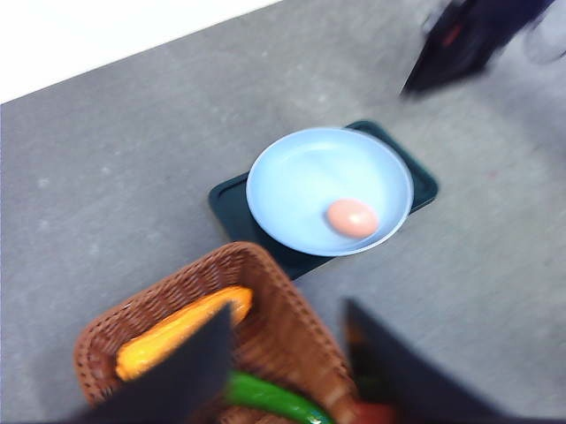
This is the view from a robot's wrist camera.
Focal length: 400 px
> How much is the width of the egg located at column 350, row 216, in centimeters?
Just about 4.4 centimeters.
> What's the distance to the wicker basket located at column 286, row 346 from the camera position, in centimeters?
Roughly 40.0 centimeters.
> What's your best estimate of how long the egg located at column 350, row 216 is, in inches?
Probably 2.4 inches.
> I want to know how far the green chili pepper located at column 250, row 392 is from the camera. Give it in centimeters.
Maybe 35.2 centimeters.
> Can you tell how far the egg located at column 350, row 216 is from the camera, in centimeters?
Depth: 46.8 centimeters.
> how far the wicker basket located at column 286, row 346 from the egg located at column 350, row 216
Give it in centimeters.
approx 16.3 centimeters
